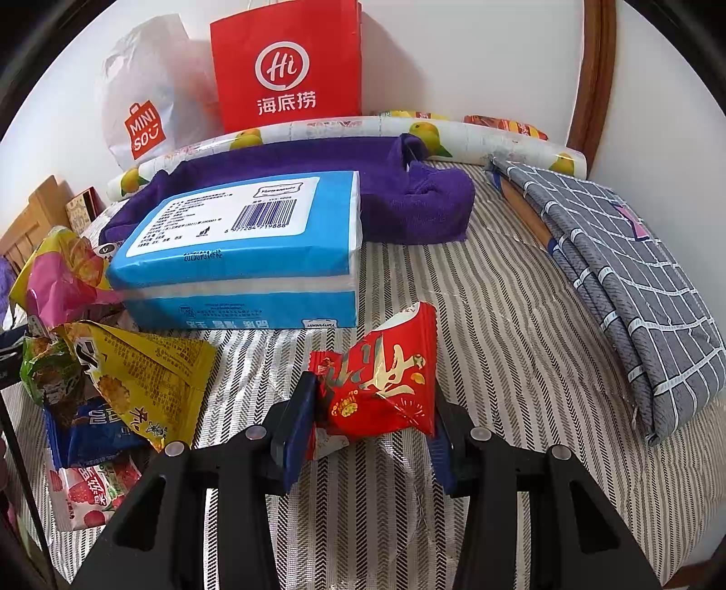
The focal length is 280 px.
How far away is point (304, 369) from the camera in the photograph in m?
0.134

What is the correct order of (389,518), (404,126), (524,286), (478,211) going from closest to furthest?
(389,518), (524,286), (478,211), (404,126)

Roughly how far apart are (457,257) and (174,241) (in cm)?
18.7

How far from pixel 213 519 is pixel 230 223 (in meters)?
0.140

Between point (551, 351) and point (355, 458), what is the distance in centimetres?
12.5

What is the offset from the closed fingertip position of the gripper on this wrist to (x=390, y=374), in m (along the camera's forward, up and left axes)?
(-0.039, 0.015, -0.006)

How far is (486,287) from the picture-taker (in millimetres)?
176

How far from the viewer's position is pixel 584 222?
0.188 meters

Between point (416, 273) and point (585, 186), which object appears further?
point (585, 186)

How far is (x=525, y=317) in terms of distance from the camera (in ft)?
0.525

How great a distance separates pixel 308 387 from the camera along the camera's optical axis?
0.099m

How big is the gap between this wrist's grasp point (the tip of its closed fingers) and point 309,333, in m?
0.046

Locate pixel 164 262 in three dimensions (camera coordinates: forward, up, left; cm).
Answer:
(11.2, 2.4, 10.4)

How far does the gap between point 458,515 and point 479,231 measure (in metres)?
0.217

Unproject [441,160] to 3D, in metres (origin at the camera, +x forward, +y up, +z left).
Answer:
(0.356, 0.215, -0.104)

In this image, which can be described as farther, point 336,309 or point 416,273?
point 416,273

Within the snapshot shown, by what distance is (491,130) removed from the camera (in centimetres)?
32.3

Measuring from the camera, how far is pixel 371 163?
31.5 centimetres

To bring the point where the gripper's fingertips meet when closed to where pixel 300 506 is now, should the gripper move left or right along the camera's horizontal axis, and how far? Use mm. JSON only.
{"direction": "left", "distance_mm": 29}

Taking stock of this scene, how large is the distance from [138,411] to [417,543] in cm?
12.8

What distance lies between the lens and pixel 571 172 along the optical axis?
0.333m

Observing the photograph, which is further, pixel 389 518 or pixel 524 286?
pixel 524 286

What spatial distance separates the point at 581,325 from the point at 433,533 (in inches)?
6.34

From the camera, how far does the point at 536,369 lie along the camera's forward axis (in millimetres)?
133

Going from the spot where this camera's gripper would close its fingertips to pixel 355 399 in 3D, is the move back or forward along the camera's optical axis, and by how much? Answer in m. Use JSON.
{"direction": "back", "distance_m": 0.039}

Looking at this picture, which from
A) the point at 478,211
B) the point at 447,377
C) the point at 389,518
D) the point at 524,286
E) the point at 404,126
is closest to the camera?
the point at 389,518

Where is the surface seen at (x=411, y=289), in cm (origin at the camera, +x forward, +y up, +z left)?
(17.5, 1.2, -2.7)
